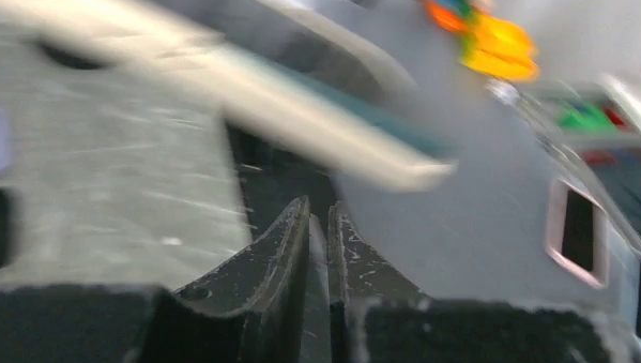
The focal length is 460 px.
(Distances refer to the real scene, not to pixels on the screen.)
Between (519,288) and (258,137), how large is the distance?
1.177ft

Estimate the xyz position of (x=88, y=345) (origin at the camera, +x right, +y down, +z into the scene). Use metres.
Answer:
(-0.016, 0.011, 0.034)

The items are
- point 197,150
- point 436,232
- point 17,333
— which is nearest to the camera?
point 17,333

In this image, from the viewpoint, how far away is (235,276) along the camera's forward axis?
0.086 meters

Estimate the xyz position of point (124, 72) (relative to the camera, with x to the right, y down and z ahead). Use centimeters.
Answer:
(-23.1, -12.9, 54.5)

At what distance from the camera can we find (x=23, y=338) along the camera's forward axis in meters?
0.034

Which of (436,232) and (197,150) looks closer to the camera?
(197,150)

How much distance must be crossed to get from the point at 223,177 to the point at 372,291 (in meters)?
0.442

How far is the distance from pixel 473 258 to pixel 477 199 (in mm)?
98

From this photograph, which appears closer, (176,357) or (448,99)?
(176,357)

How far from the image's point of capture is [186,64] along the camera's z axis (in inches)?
3.50

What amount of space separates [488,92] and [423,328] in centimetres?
82.1

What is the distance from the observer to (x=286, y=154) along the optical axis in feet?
1.794

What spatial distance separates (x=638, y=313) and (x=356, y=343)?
2.318ft

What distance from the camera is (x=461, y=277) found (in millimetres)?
528

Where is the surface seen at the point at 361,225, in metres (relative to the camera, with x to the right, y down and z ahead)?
(0.046, 0.049, 0.522)

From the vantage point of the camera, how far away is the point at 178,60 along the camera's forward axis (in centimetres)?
8.8

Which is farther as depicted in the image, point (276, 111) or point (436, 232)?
point (436, 232)

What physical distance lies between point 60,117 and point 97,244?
0.509ft

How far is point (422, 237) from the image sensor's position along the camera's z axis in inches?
21.39

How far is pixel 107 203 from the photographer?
44.4cm

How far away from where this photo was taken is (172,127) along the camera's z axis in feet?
1.710

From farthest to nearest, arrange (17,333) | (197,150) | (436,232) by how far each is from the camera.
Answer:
(436,232), (197,150), (17,333)
